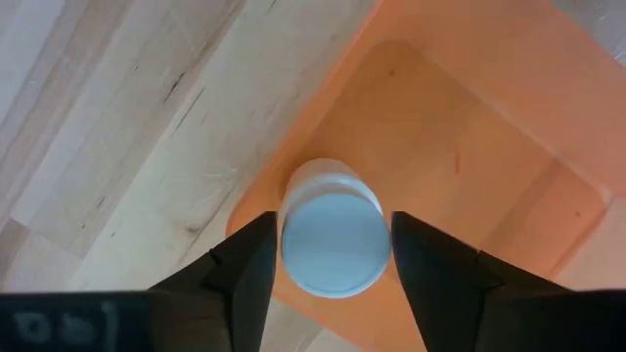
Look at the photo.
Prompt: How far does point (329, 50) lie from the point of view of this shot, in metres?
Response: 0.156

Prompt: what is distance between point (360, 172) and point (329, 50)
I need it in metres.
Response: 0.063

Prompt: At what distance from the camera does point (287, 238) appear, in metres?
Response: 0.093

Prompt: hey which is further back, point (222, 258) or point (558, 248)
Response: point (558, 248)

